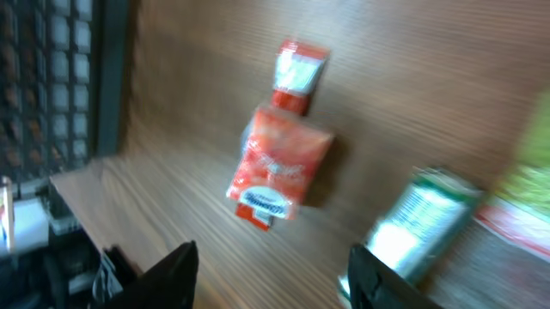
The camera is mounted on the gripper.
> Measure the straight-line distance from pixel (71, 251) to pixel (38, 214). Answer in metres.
Looks like 0.392 m.
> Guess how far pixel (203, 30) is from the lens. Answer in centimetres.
Around 27.2 cm.
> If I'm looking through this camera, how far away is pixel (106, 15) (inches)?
Roughly 12.9 in from the viewpoint.
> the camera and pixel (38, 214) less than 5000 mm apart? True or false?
True
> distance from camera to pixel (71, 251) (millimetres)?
It's roughly 1984 mm from the lens.
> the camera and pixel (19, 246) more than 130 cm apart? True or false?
True
